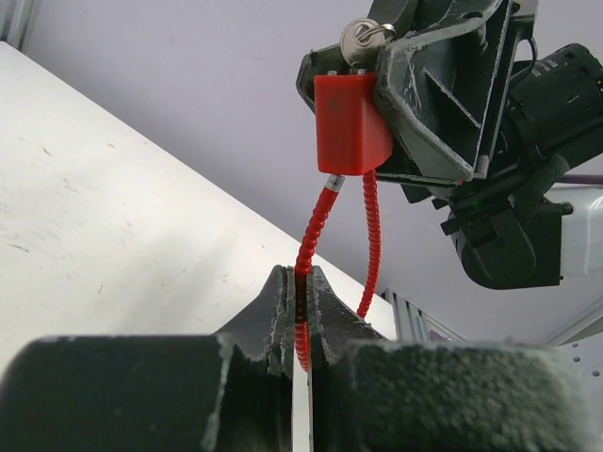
> Find how much deeper point (535, 39) is than point (499, 103) in this image. No need to be exact.
around 299 mm
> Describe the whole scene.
A black mechanical device at the upper right holds a red block with a ribbed red cord looping down from it, and a metal key sits at the top. Dark gripper jaws reach in from the bottom edge around the cord. Behind them are a pale, lightly marked surface and a plain greyish wall.
> how far away is the silver key at (361, 40) from the camera in this shot
No need to be exact.
around 117 mm
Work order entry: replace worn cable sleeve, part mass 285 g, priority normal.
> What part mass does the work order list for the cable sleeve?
The work order lists a part mass of 285 g.
> how far away is point (23, 272) from the camera in this shot
No need to be exact.
around 282 mm
> Which one is more distant from the lens: point (184, 286) or point (341, 73)?
point (184, 286)
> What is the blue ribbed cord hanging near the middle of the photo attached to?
The cord is red, not blue, and it hangs from a red block.
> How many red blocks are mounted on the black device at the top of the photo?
Just one.
